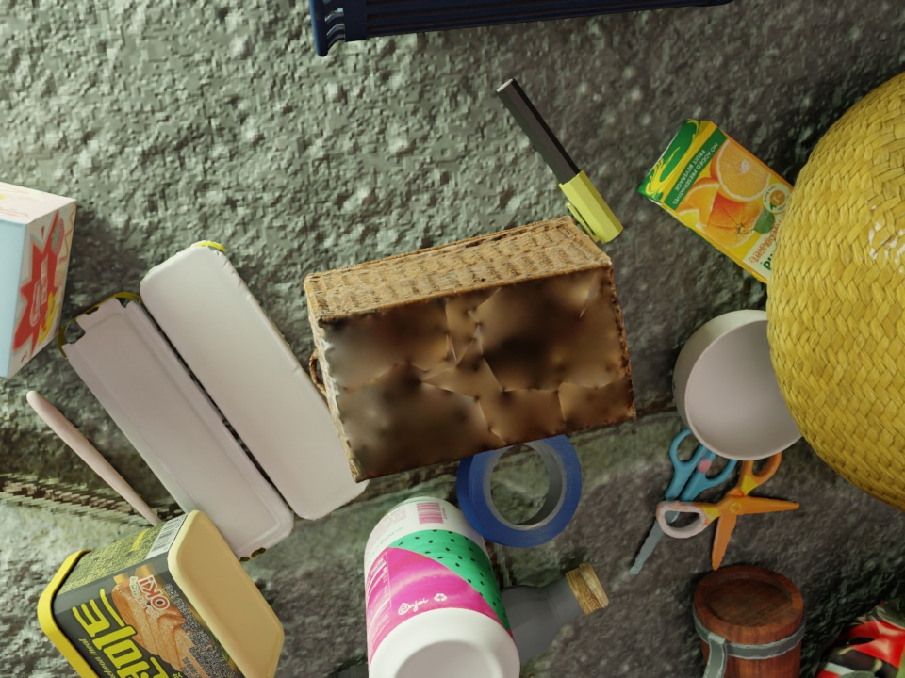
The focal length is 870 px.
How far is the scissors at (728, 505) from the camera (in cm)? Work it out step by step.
Edge pixels: (655, 520), (782, 457)
Actual size parallel to the image plane ≈ 10.8 cm
Size in the image = √((782 − 655)² + (520 − 457)²) = 142 px
Depth = focal length × actual size / size in the image = 870 × 10.8 / 142 = 66.2 cm
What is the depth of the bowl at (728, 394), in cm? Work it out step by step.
Edge pixels: (715, 317), (756, 460)
Actual size parallel to the image plane ≈ 10.6 cm
Size in the image = √((756 − 715)² + (460 − 317)²) = 149 px
Depth = focal length × actual size / size in the image = 870 × 10.6 / 149 = 61.9 cm
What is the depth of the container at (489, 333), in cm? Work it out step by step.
Edge pixels: (313, 379), (621, 310)
Actual size parallel to the image plane ≈ 20.0 cm
Size in the image = √((621 − 313)² + (379 − 310)²) = 316 px
Depth = focal length × actual size / size in the image = 870 × 20.0 / 316 = 55.1 cm
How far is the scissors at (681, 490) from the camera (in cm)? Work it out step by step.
Edge pixels: (710, 450), (629, 574)
Actual size parallel to the image plane ≈ 11.3 cm
Size in the image = √((710 − 629)² + (574 − 450)²) = 148 px
Depth = focal length × actual size / size in the image = 870 × 11.3 / 148 = 66.4 cm
